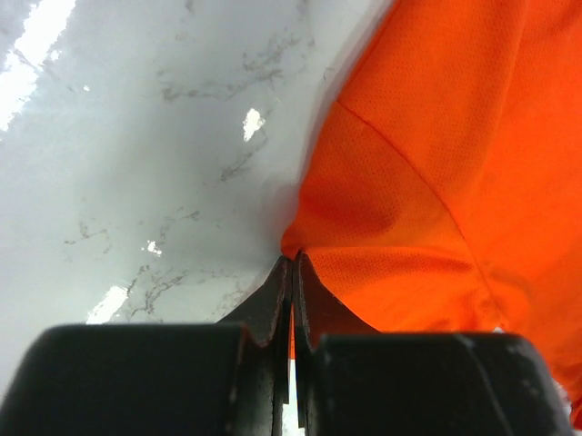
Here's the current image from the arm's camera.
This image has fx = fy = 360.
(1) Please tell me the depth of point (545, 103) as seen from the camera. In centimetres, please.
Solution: In camera coordinates, point (545, 103) has a depth of 15.6 cm.
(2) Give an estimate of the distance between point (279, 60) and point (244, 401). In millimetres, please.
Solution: Point (279, 60) and point (244, 401) are 98 mm apart.
